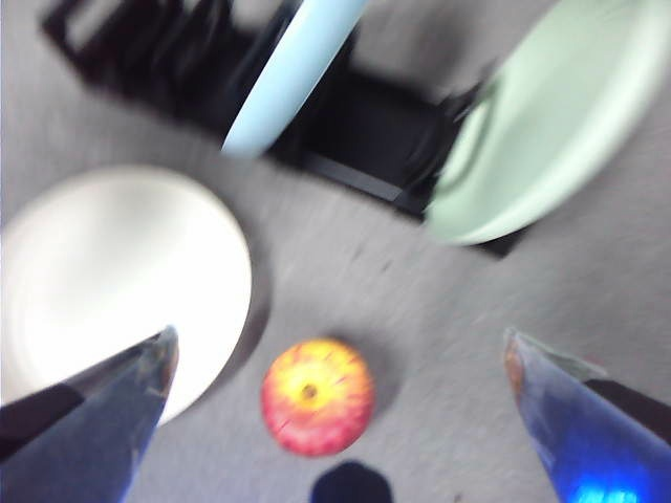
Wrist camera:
The gripper-frame move from the fingertips to the apple located at <317, 396> is two centimetres left, eleven centimetres down and eleven centimetres forward.
